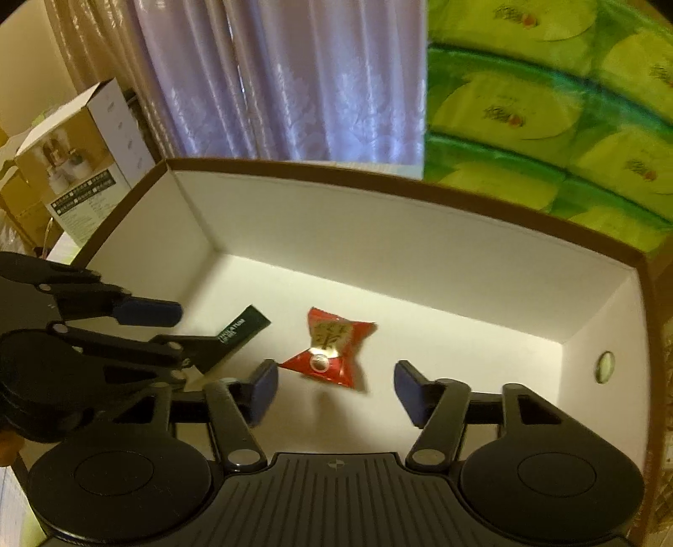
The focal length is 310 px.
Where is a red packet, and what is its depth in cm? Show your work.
Location: (337, 337)
Edge pixels: (317, 378), (337, 315)
Apparent size = √((337 - 317)² + (378 - 315)²) = 66 px
Real size ≈ 4.7 cm
Distance from the camera = focal length × real size / apparent size = 310 × 4.7 / 66 = 22.1 cm
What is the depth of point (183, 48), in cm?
83.6
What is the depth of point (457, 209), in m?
0.151
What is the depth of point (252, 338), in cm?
23.7
